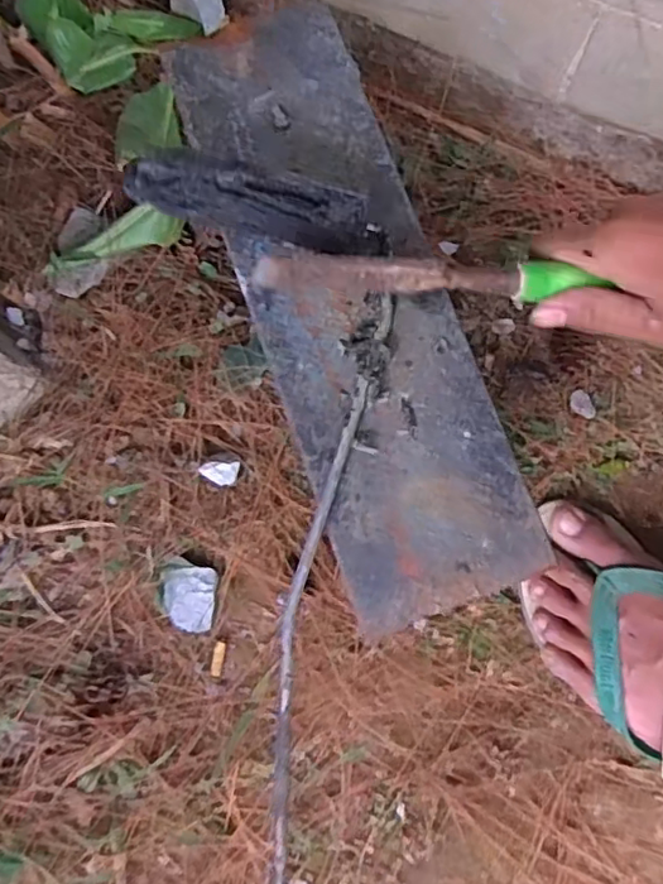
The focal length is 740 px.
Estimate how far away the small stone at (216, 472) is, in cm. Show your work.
Opposite edges: (197, 472), (239, 472)
Physical span ≈ 3.1 cm
Apparent span = 239 - 197 = 42 px
Distance = focal length × physical span / apparent span = 740 × 3.1 / 42 = 54.6 cm
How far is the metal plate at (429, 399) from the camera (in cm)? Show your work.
Opposite edges: (253, 23), (469, 600)
Physical span ≈ 32.0 cm
Apparent span = √((469 - 253)² + (600 - 23)²) = 616 px
Distance = focal length × physical span / apparent span = 740 × 32.0 / 616 = 38.4 cm
